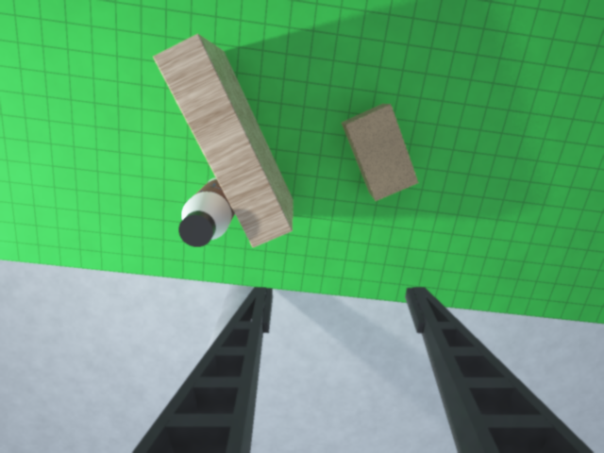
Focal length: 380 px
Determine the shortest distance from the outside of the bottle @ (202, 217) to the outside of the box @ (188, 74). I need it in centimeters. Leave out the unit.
1.1

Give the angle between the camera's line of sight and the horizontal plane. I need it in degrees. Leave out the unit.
71

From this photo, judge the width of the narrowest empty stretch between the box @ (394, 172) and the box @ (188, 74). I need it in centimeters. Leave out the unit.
8.6

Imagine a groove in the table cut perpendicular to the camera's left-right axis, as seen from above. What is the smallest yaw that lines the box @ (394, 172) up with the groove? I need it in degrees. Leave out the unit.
21

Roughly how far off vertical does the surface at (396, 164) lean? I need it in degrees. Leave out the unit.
90

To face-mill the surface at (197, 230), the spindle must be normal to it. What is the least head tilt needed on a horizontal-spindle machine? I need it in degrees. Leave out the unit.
90

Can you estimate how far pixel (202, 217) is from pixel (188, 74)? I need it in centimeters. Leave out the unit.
11.6

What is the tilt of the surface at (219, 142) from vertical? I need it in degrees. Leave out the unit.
90

